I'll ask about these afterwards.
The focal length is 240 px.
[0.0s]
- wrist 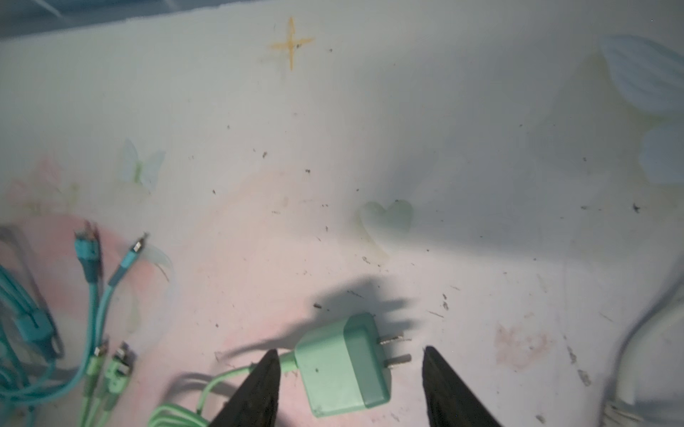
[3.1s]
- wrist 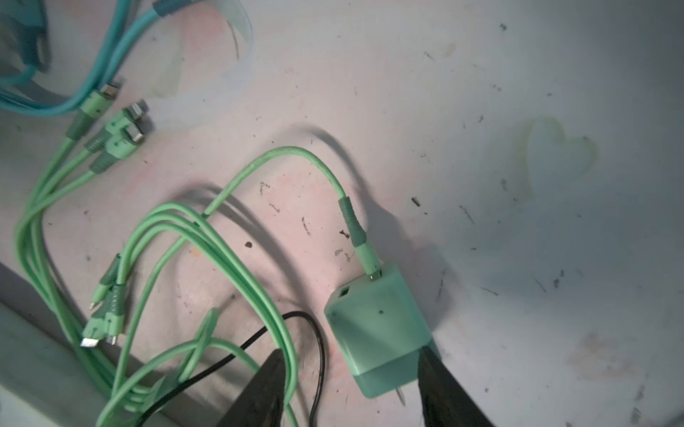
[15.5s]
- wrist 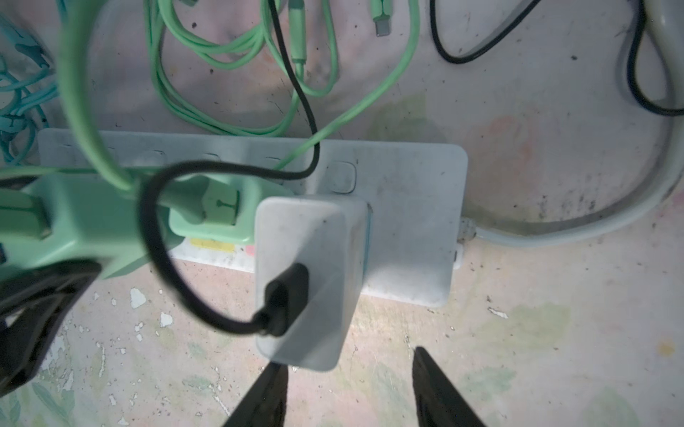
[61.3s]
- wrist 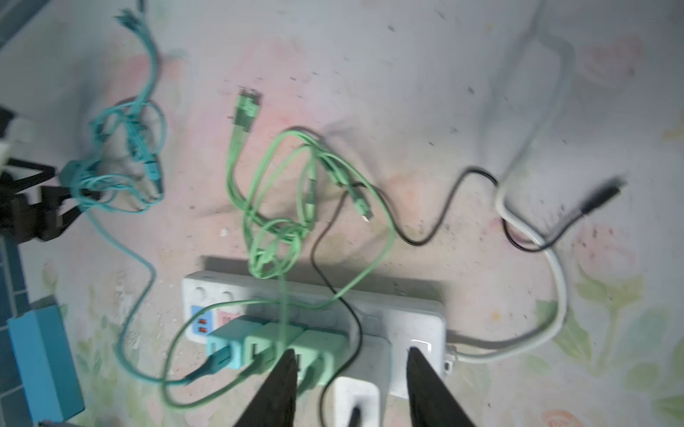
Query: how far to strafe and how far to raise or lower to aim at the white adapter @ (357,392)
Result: Right 8 millimetres / down 83 millimetres
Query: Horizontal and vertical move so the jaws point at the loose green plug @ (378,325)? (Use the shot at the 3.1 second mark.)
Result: Right 14 millimetres / up 3 millimetres
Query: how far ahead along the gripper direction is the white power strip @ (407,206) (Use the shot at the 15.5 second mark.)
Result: 46 millimetres
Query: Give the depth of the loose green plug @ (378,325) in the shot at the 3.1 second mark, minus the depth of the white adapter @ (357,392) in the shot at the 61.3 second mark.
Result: -60 millimetres
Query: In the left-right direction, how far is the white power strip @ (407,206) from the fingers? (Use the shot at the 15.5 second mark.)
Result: Right 30 millimetres
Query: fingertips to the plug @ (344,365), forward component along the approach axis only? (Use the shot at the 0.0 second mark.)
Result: 23 millimetres
